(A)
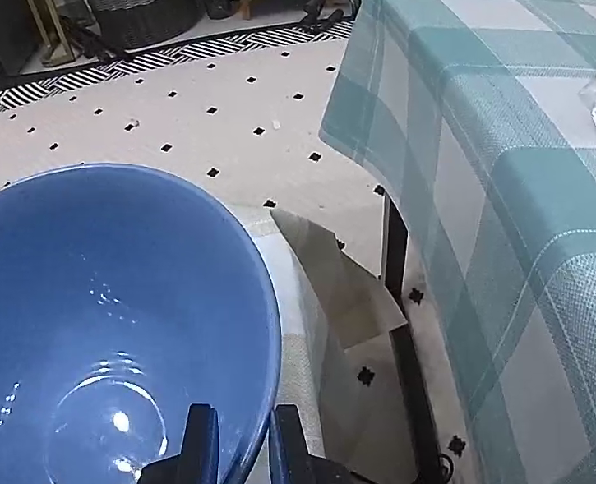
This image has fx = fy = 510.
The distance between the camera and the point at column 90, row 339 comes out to 200 mm.
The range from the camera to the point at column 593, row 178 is 216 mm.
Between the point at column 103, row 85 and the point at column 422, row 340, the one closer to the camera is the point at column 422, row 340.
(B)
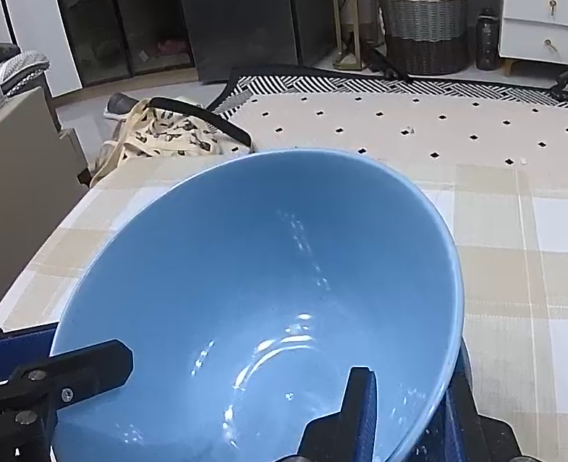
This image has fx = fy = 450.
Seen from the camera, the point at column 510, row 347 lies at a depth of 255 mm.
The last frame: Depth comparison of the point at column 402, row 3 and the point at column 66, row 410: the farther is the point at column 402, row 3.
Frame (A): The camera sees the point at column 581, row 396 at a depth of 170 mm.
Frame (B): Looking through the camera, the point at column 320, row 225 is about 202 mm away.
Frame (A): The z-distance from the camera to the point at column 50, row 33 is 1493 mm.
